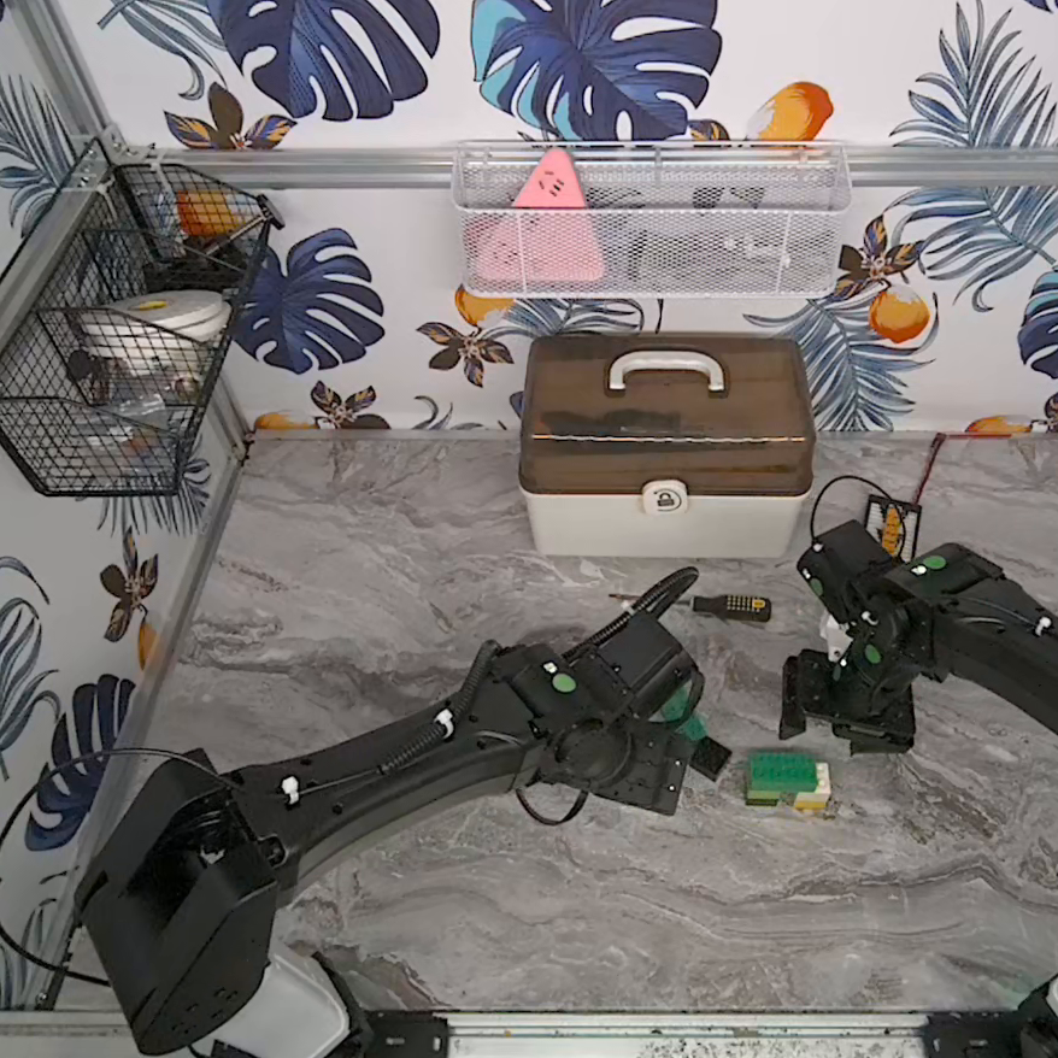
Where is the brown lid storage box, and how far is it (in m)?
(630, 446), 0.945 m
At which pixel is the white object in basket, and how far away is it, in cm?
(176, 321), 81.9 cm
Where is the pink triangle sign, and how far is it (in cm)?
(547, 225), 94.6 cm
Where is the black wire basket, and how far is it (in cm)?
(103, 356), 82.1 cm
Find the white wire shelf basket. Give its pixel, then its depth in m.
(659, 219), 0.954 m
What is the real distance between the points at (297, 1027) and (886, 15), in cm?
97.2
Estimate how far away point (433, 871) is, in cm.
87.2
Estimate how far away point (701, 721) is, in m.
0.957
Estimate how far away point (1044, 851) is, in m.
0.882
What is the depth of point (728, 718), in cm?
97.5
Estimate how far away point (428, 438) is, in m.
1.239
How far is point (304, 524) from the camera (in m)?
1.145
